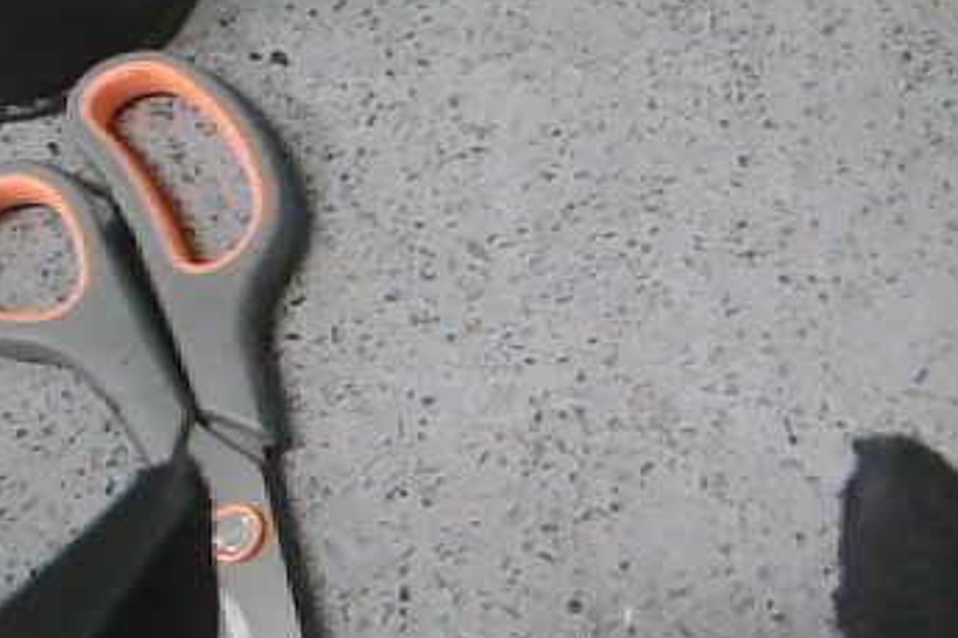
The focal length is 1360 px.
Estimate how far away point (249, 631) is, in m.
0.24
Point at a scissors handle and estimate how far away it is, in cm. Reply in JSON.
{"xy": [215, 299], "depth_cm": 27.3}
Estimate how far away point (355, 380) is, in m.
0.27
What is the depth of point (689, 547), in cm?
23.9
